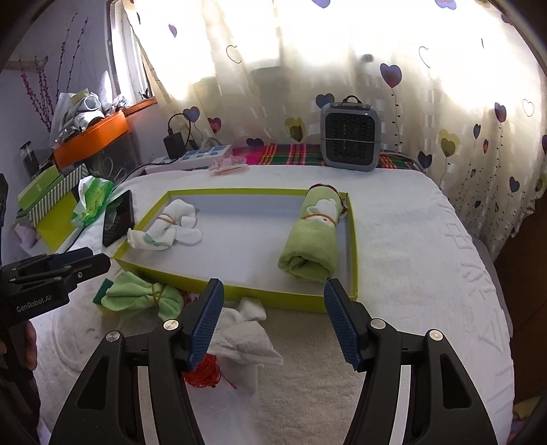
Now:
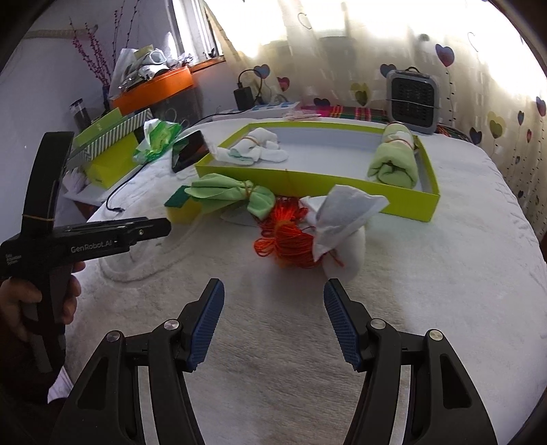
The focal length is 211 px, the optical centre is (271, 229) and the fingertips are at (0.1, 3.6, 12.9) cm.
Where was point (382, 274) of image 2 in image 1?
[286, 383]
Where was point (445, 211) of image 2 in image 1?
[375, 292]
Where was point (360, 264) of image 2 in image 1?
[254, 388]
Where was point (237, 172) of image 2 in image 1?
[147, 272]
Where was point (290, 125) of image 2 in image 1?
[208, 192]
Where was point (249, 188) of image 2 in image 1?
[156, 294]
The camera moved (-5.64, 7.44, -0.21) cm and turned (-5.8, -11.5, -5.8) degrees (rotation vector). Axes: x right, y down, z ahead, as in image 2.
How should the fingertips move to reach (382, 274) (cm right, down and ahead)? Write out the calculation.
Same point in image 1: (286, 383)
Lens distortion: too large to triangulate
Depth by eye ~ 14.1 cm
Right of the camera ~ 8.4 cm
Down from the camera ~ 3.4 cm
From the fingertips = (right, down, depth) - fingertips = (8.4, 3.4, 14.1) - (0.1, 3.6, 12.9) = (8.3, -0.2, 1.2) cm
Is that point where the fingertips would close? no
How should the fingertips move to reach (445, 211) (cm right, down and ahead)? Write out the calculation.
Same point in image 1: (375, 292)
Lens distortion: too large to triangulate
Depth by eye ~ 16.7 cm
Right of the camera ~ 18.6 cm
Down from the camera ~ -2.0 cm
From the fingertips = (right, down, depth) - fingertips = (18.6, -2.0, 16.7) - (0.1, 3.6, 12.9) = (18.5, -5.6, 3.8) cm
Is that point where the fingertips would close? no
